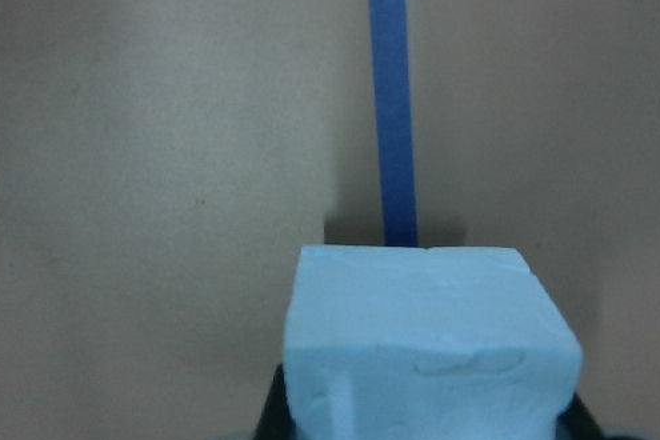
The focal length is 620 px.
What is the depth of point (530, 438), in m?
0.136
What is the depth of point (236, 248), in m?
0.192
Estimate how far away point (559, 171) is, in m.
0.183
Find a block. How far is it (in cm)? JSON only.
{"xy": [434, 360], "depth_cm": 13.0}
